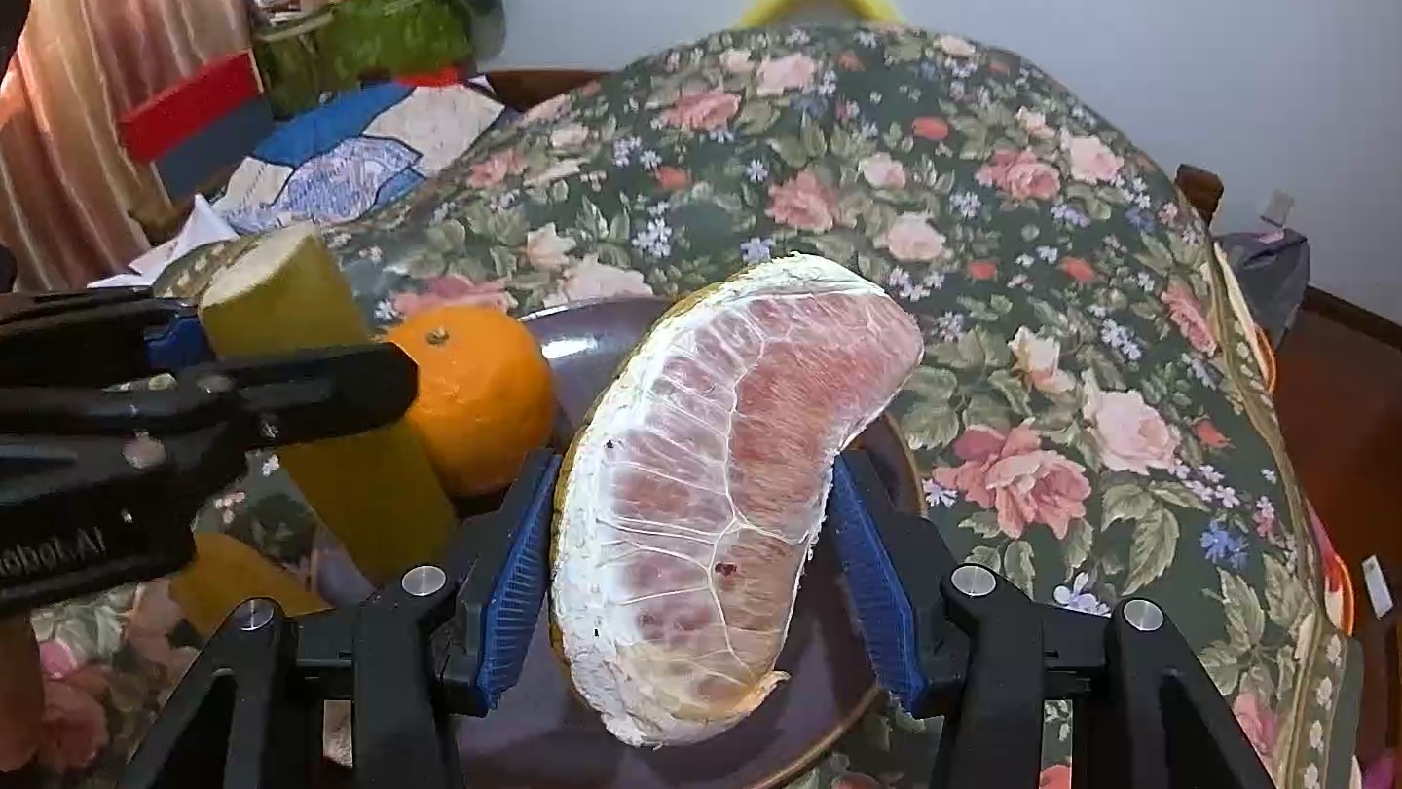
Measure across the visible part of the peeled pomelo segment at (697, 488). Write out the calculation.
True size ≈ 4.8 cm
Endpoints: (577, 437), (814, 538)
Apparent size = sqrt((814 - 577)^2 + (538 - 437)^2) = 258 px
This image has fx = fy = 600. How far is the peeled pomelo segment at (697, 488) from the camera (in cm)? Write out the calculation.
Distance from the camera = focal length * true size / apparent size = 600 * 4.8 / 258 = 11.2 cm
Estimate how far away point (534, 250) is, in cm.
33.0
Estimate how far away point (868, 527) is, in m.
0.09
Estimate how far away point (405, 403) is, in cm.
12.1
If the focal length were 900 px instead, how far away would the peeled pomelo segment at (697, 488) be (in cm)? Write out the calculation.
Distance from the camera = focal length * true size / apparent size = 900 * 4.8 / 258 = 16.7 cm
